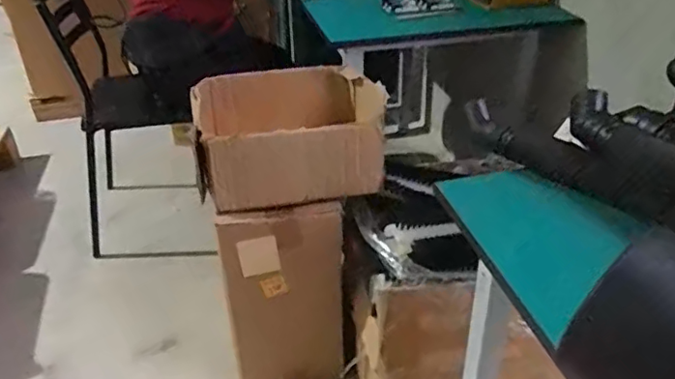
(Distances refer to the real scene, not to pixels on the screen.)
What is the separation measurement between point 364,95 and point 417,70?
3.906 ft

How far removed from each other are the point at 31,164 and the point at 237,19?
3.531 feet

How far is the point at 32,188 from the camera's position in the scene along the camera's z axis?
7.382 feet

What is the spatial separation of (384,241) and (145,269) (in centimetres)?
104.9

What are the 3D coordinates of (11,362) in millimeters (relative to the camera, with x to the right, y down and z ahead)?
(-924, 489, 1645)

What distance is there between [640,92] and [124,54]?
152.5 cm

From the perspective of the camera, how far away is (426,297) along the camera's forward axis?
104.7 cm

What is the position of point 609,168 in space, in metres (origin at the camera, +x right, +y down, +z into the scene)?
(0.354, -0.027, 0.755)

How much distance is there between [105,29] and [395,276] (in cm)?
128.2

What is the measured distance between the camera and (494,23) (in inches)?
53.01

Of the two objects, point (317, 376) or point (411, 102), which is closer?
point (317, 376)

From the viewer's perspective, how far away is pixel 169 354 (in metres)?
1.561

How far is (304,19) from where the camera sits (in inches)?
85.22

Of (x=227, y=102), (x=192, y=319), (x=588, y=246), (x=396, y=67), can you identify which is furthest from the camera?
(x=396, y=67)

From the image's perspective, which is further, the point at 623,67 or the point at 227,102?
the point at 227,102

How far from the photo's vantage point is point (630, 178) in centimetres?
72.6

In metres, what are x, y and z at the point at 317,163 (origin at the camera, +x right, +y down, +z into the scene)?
(-0.040, -0.051, 1.160)

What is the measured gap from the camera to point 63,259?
6.411 feet

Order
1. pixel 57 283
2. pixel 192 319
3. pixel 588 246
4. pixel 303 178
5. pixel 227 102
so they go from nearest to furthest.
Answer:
pixel 588 246, pixel 303 178, pixel 227 102, pixel 192 319, pixel 57 283

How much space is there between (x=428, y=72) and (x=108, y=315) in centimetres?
160.3

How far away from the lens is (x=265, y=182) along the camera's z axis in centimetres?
115.5

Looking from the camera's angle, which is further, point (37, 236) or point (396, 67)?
point (396, 67)

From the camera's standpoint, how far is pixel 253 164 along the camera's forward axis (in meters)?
1.137
